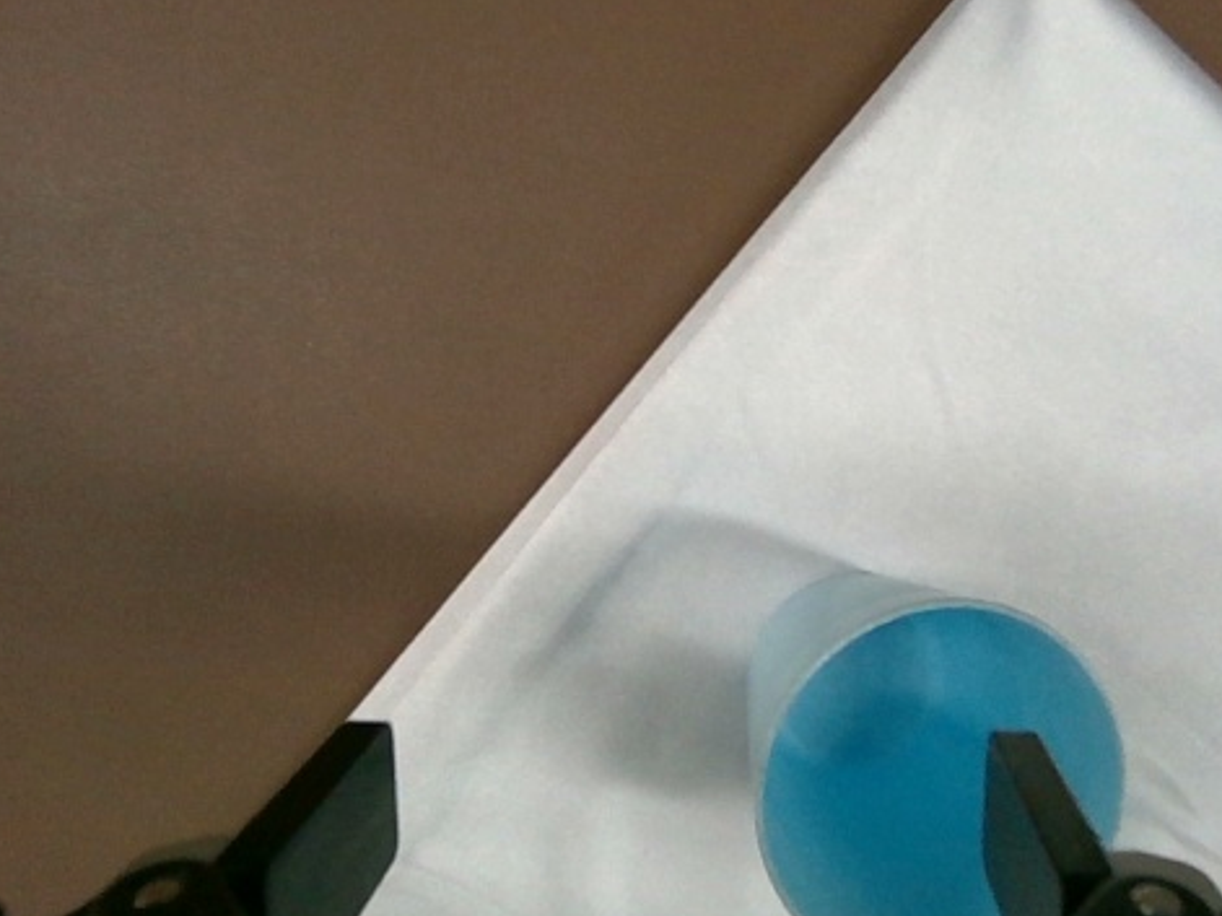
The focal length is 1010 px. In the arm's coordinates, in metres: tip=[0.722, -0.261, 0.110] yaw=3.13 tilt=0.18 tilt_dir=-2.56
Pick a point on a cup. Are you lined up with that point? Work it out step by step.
Cup: pixel (883, 681)
Going straight down, the gripper lands at: (657, 627)
Error right in the image ≈ 0.062 m
Error up in the image ≈ -0.016 m
Image right, in the arm's axes = (cos(yaw), sin(yaw)) = (cos(3.13), sin(3.13)) = (-1.000, 0.012)
Image up, in the arm's axes = (-sin(yaw), cos(yaw)) = (-0.012, -1.000)
Move = error right · image right + error up · image up = 0.062 · (-1.000, 0.012) + (-0.016) · (-0.012, -1.000) = (-0.062, 0.017) m
New position = tip + move = (0.722, -0.261) + (-0.062, 0.017) = (0.660, -0.244) m
Distance to move = √((-0.062)² + 0.017²) = 0.064 m
Lined up (within 0.02 m)? 0.064 ≥ 0.02, so no
